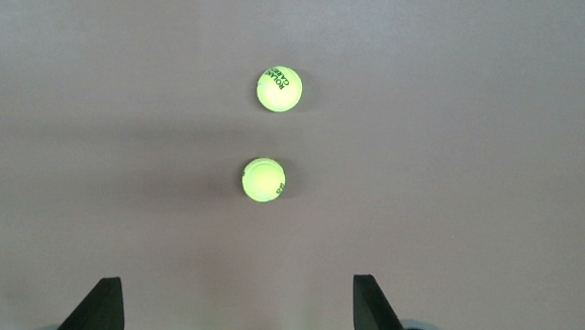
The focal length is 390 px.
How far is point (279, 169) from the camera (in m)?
0.60
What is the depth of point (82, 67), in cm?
62.1
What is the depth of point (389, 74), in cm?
60.9
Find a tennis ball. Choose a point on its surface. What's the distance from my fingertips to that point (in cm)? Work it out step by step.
Where the fingertips would meet: pixel (238, 282), depth ≈ 16.4 cm
Tennis ball: pixel (263, 178), depth ≈ 59.0 cm
Ahead = object depth − fingertip depth = 59.0 − 16.4 = 42.6 cm
Right of the fingertips ≈ 1.0 cm
Down from the fingertips ≈ -0.2 cm
Total distance = √(ahead² + right² + down²) = √(42.6² + 1.0² + (-0.2)²) = 42.6 cm
